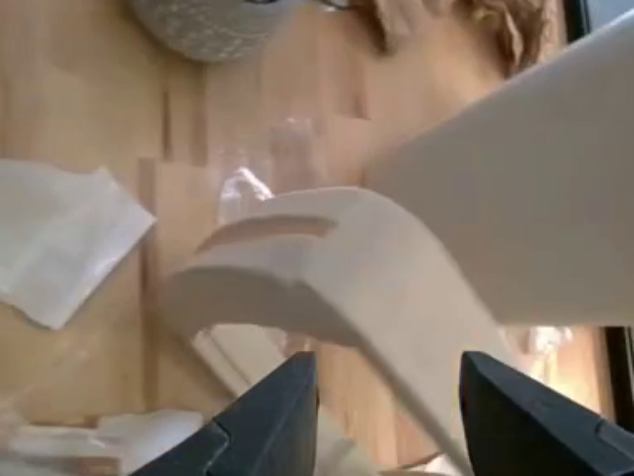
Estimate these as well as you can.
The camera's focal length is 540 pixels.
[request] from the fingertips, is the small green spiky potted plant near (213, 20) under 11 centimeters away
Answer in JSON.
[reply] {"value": false}
